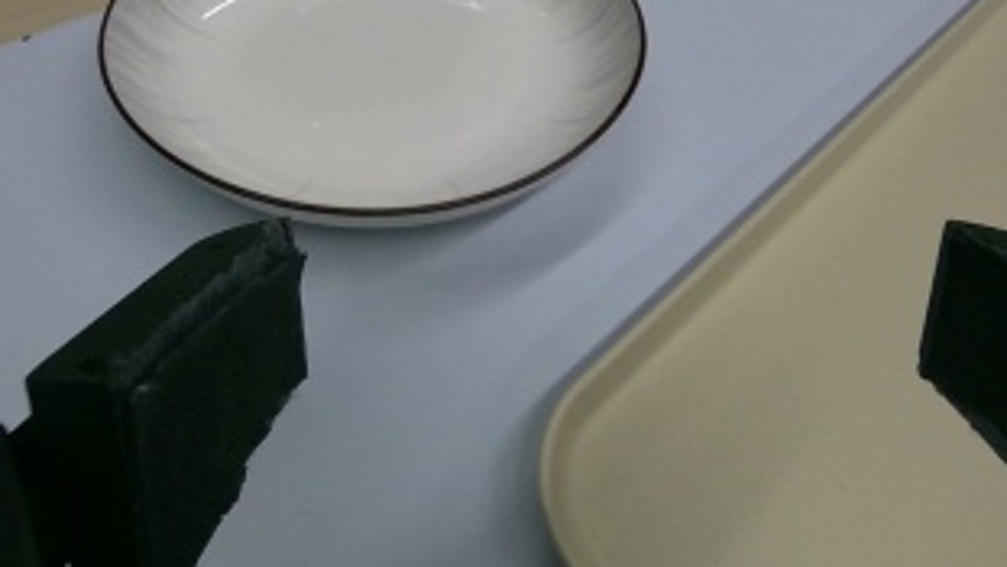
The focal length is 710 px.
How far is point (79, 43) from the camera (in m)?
0.27
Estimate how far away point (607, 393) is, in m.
0.19
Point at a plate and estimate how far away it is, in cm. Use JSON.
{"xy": [370, 43], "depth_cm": 27.7}
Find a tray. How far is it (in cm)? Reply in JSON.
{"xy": [762, 464], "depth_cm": 18.6}
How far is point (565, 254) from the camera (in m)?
0.23
